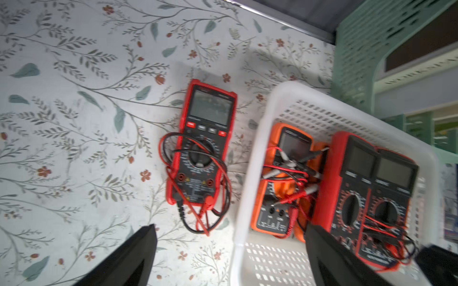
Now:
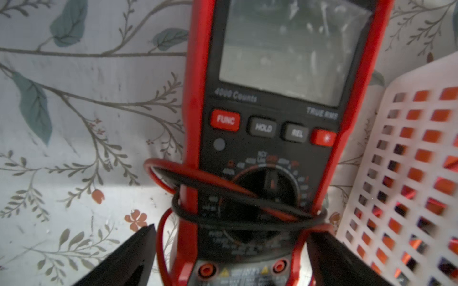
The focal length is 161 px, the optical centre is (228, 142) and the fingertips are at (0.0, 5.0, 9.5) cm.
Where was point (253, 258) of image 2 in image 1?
[199, 175]
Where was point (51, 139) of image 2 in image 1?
[121, 131]
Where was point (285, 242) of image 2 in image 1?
[212, 171]
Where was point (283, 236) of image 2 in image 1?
[211, 167]
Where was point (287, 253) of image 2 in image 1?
[213, 177]
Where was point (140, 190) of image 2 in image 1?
[151, 160]
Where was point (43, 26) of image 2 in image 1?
[133, 93]
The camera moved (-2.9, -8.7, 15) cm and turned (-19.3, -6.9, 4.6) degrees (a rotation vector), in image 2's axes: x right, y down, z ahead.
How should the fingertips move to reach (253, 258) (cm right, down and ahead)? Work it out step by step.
Match in image 1: (199, 175)
Lens distortion: small
Without the rotation = (199, 175) rotated by (19.3, 6.9, -4.6) degrees = (220, 121)
Disparity in y = 121 - 258 = -137 px
Pixels from centre = 121 - 142 = -21 px
Depth = (focal length * move down - pixels from centre * move ahead) / disparity = (161 * (-8.7) - (-21) * 15) / (-137) = (-1400.7 - (-315)) / (-137) = -1085.7 / (-137) = 7.9 cm
Right of the camera ≈ 1.2 cm
Down from the camera ≈ 5.3 cm
Offset = (right, down, depth) - fingertips = (1.2, 5.3, 7.9) - (0.0, 5.0, 9.5) = (1.2, 0.3, -1.6) cm
Would the fingertips close on that exact spot? yes
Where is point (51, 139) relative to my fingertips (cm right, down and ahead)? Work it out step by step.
Match in image 1: (121, 131)
Lens distortion: small
Without the rotation = (121, 131) rotated by (19.3, 6.9, -4.6) degrees = (138, 84)
Disparity in x = 138 - 51 = 87 px
Pixels from centre = 138 - 228 = -90 px
Depth = (focal length * move right - pixels from centre * move ahead) / disparity = (161 * (-2.9) - (-90) * 15) / 87 = (-466.9 - (-1350)) / 87 = 883.1 / 87 = 10.2 cm
Right of the camera = (x - centre x) * depth / focal length = (51 - 228) * 10.2 / 161 = -11.2 cm
Down from the camera = (y - centre y) * depth / focal length = (139 - 142) * 10.2 / 161 = -0.2 cm
Offset = (right, down, depth) - fingertips = (-11.2, -0.2, 10.2) - (0.0, 5.0, 9.5) = (-11.2, -5.2, 0.7) cm
Would the fingertips close on that exact spot? no
